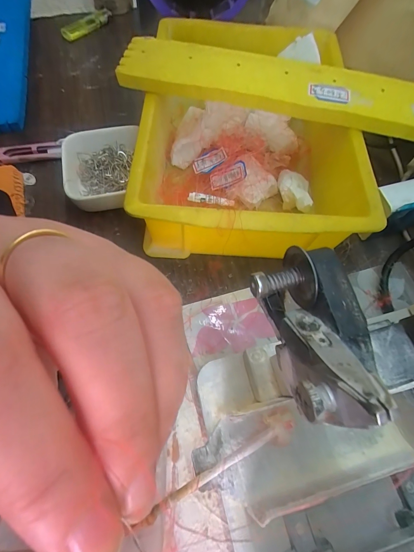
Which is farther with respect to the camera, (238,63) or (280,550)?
(238,63)

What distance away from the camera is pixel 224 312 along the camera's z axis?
23.4 centimetres

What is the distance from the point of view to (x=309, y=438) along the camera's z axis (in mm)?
177

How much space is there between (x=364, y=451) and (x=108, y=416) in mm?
192

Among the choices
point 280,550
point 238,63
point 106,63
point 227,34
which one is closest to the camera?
point 280,550

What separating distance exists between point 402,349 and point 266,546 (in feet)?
0.478

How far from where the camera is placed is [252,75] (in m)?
0.236

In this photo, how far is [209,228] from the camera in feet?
0.604

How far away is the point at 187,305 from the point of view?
0.234 meters

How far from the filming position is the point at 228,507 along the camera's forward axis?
166 millimetres

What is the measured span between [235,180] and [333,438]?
0.724ft

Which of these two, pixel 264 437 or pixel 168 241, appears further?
pixel 168 241

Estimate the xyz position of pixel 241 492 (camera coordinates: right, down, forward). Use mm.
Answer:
(21, 128, 167)

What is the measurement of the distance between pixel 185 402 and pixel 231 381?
38 mm

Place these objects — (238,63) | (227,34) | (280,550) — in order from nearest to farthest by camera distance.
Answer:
1. (280,550)
2. (238,63)
3. (227,34)

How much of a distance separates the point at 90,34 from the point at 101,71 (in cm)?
9.0

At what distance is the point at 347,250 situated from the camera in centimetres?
26.0

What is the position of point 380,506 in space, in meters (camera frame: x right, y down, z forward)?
(0.103, 0.138, 0.170)

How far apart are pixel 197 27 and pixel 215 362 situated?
316 millimetres

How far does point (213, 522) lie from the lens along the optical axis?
177 mm

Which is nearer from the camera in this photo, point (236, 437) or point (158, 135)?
point (236, 437)

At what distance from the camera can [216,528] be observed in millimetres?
176

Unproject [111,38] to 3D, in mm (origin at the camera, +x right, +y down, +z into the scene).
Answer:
(-128, -317, 361)
